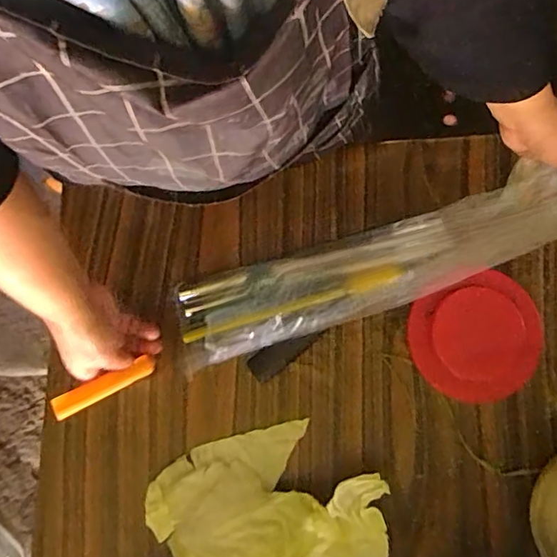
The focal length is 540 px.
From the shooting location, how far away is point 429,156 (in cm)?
60.0

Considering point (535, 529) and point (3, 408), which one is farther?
point (3, 408)

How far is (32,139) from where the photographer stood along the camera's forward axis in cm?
32.4

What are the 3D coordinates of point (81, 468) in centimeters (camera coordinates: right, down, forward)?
(-19.8, 19.1, 62.1)

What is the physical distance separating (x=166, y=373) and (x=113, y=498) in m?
0.133

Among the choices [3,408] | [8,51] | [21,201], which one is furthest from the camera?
[3,408]

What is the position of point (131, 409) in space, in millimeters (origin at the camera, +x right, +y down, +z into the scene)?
(-150, 134, 621)

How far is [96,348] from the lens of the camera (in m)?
0.517

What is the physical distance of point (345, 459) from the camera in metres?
0.583

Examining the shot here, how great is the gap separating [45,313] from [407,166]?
1.302 feet

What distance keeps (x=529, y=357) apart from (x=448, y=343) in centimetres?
8.3

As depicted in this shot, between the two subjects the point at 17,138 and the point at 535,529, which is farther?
the point at 535,529

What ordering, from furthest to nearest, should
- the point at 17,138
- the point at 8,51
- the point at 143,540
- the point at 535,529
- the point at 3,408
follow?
the point at 3,408 > the point at 143,540 > the point at 535,529 > the point at 17,138 > the point at 8,51

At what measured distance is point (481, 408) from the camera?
570mm

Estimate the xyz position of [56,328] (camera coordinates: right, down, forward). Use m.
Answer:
(-0.190, 0.039, 0.512)

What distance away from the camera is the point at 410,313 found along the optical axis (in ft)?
1.882

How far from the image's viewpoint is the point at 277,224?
61.9cm

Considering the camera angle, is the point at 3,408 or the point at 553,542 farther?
the point at 3,408

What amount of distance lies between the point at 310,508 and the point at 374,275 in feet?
0.774

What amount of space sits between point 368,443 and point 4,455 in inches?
46.90

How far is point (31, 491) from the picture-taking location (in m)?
1.478

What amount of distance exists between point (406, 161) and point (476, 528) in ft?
1.305

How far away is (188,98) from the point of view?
23.0cm
